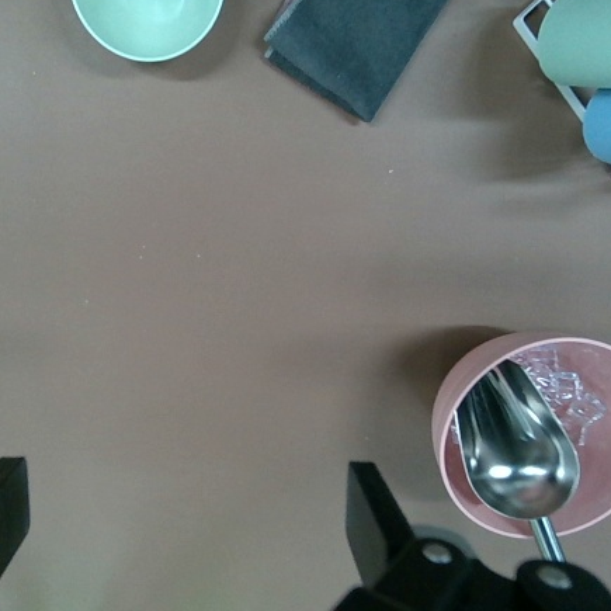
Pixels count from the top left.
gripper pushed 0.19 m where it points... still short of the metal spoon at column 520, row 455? yes
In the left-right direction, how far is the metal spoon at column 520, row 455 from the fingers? right 0.283 m
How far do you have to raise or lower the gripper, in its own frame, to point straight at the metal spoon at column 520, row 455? down 0.144 m
